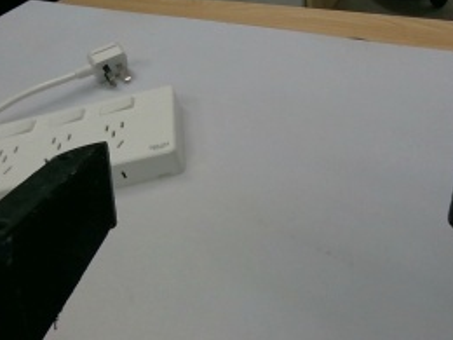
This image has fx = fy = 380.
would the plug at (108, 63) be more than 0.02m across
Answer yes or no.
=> Yes
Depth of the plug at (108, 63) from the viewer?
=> I'd estimate 38.4cm.
